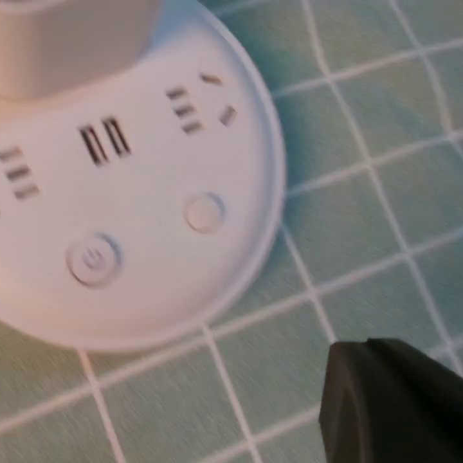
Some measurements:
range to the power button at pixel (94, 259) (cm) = 18
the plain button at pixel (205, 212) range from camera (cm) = 19
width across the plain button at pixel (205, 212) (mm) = 12
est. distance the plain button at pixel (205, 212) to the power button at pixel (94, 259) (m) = 0.04
